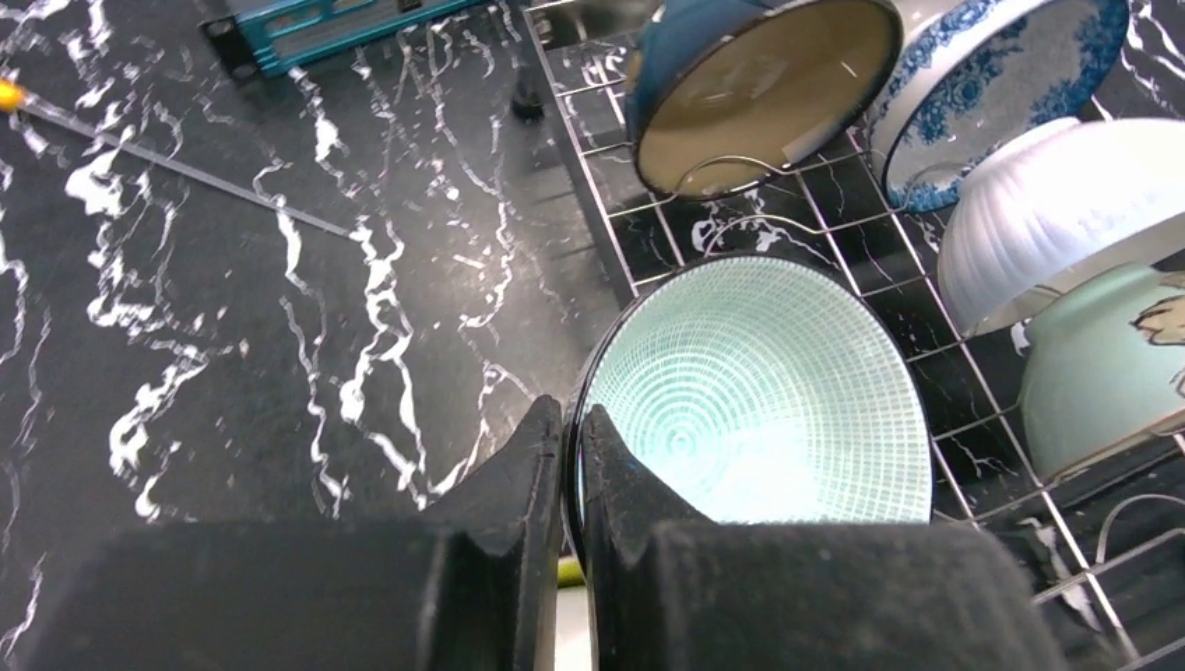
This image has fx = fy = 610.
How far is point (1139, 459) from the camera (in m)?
0.335
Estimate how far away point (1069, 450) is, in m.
0.249
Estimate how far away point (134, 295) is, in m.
0.313
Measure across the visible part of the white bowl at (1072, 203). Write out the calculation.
Physical size ≈ 6.7 cm
Opposite edges: (1028, 131), (1092, 276)
Apparent size = √((1092 - 1028)² + (276 - 131)²) = 158 px
